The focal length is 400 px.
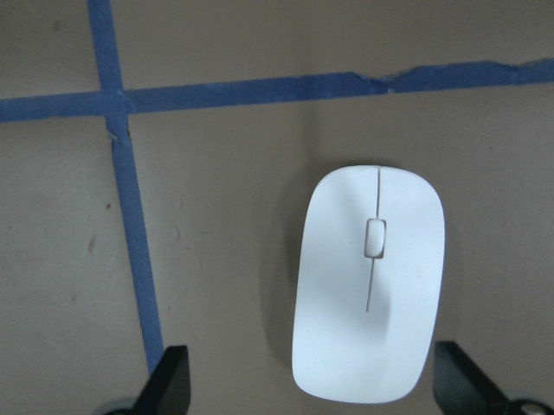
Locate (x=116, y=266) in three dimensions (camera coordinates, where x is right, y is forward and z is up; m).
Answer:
(-0.078, 0.194, -0.029)

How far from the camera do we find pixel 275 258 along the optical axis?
0.188 m

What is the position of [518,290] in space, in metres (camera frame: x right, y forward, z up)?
(0.109, 0.183, -0.038)

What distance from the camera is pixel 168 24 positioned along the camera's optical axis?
0.539 ft

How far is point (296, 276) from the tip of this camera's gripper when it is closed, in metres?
0.039

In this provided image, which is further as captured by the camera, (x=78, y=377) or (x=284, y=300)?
(x=78, y=377)

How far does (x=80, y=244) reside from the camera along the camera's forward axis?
0.193m

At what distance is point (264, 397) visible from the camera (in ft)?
0.683

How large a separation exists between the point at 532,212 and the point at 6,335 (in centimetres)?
26.3

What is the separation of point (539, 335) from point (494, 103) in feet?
0.365

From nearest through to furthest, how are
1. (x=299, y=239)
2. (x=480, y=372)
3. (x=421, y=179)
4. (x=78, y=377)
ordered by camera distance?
(x=480, y=372)
(x=421, y=179)
(x=299, y=239)
(x=78, y=377)

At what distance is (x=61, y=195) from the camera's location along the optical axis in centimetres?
18.7

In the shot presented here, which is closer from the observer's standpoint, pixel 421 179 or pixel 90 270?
pixel 421 179

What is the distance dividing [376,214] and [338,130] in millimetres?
39

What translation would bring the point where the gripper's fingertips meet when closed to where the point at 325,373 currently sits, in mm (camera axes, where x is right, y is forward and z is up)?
(9, 21, -17)

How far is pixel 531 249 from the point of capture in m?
0.178

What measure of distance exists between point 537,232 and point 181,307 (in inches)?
6.57

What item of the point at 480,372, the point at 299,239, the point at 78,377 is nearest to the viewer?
the point at 480,372

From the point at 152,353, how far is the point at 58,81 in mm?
137

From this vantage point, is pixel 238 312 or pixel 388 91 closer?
pixel 388 91

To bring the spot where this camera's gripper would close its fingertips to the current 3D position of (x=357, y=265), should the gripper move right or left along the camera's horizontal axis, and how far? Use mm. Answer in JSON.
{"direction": "right", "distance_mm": 20}

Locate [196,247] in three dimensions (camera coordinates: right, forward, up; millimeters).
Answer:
(-39, 189, -19)

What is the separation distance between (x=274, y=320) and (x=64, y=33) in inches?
6.21

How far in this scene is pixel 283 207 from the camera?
181 millimetres

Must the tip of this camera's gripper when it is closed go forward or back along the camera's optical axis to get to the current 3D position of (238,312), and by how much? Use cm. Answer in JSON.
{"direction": "forward", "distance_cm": 3.6}

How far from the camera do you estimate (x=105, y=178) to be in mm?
183

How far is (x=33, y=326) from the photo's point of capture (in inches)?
8.14
